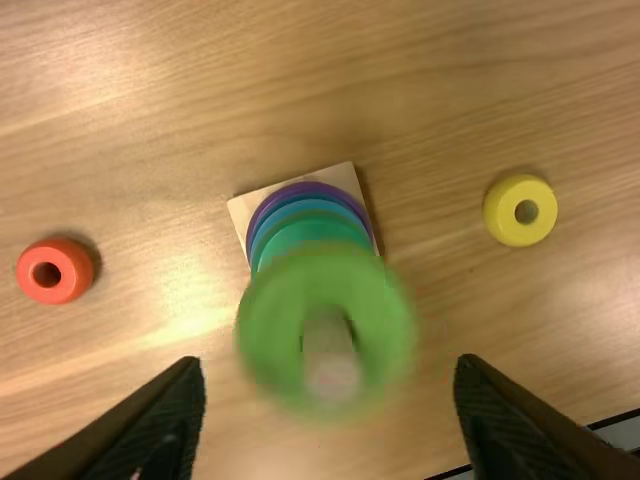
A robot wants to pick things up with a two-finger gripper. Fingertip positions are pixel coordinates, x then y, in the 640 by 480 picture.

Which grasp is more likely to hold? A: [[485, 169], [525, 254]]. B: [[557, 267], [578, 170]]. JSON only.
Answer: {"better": "A", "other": "misses"}

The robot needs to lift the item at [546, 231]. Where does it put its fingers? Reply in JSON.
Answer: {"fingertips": [[500, 258], [525, 159]]}

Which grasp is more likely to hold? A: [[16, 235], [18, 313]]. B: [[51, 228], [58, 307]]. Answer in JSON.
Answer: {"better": "B", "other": "slips"}

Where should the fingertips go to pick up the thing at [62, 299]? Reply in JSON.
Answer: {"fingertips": [[37, 223], [87, 310]]}

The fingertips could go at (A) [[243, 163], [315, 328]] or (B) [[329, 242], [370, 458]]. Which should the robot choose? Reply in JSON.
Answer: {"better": "B", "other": "finger_hits_object"}

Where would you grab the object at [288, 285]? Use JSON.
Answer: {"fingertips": [[240, 364], [413, 328]]}

